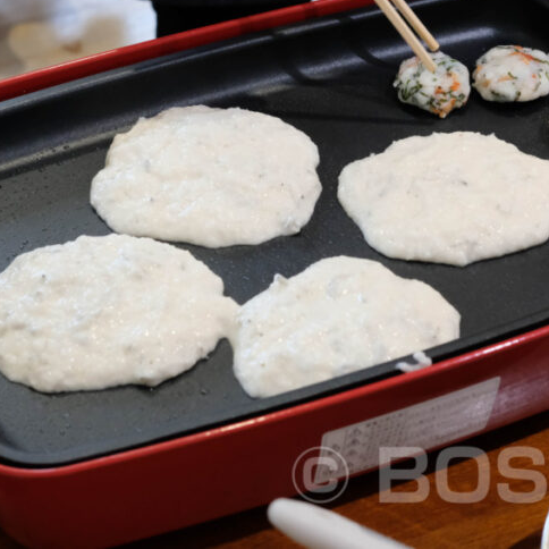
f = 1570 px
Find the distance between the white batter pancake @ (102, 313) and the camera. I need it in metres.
0.699 m.
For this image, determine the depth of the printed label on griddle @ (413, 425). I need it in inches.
25.4 in.
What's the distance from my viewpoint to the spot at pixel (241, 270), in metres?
0.733 m.
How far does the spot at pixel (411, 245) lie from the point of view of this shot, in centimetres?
73.6 cm.
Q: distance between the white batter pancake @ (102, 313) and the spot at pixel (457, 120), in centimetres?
21.6 cm.
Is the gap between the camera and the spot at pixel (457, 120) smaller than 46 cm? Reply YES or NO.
NO.
